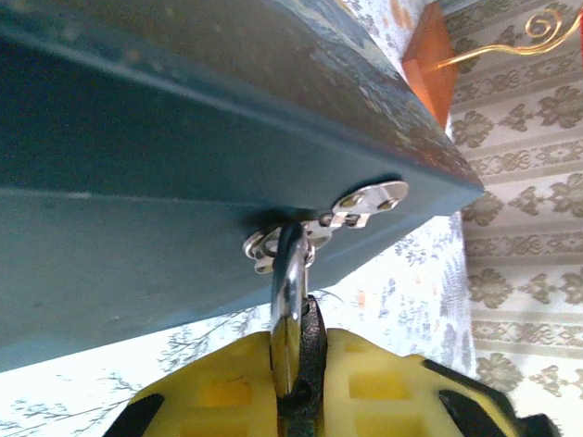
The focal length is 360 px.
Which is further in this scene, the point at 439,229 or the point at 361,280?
the point at 439,229

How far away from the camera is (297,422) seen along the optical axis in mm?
68

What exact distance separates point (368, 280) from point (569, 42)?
1.821ft

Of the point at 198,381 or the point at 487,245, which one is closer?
the point at 198,381

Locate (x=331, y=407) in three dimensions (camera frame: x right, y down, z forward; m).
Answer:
(0.007, 0.032, 0.060)

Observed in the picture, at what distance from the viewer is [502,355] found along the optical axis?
0.588m

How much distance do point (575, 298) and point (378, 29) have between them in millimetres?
489

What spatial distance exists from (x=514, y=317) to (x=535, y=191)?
0.208 metres

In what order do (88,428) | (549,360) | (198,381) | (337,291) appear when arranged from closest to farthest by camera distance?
(198,381), (88,428), (337,291), (549,360)

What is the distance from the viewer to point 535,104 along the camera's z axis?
0.584 metres

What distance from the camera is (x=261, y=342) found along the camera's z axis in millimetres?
84

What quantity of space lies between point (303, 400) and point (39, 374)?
10.5 centimetres

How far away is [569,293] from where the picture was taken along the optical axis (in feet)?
1.771

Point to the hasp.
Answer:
(365,201)

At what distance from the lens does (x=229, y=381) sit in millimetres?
70

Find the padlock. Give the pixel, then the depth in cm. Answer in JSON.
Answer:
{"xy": [308, 340], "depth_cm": 7.5}

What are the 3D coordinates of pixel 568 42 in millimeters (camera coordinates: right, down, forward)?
(437, -278, 561)

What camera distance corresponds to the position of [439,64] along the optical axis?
523 mm

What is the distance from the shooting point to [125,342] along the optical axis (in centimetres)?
14.6

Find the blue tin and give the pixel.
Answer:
(180, 164)
